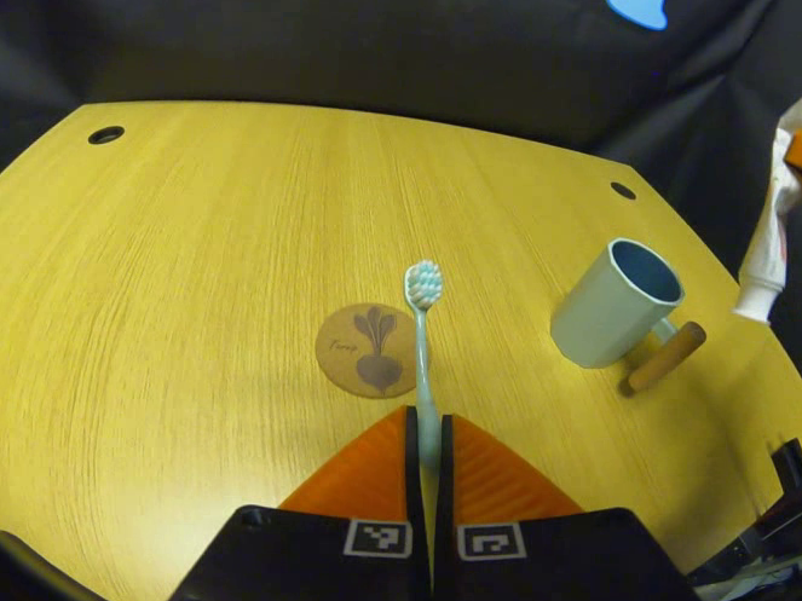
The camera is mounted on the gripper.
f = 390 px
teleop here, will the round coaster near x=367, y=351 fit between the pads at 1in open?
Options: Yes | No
No
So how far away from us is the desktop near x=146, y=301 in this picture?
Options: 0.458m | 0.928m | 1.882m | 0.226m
0.226m
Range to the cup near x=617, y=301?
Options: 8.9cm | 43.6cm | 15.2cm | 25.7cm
25.7cm
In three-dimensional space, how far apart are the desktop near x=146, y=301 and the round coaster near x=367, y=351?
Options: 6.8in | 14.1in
6.8in
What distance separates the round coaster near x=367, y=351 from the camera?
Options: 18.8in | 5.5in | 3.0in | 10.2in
10.2in
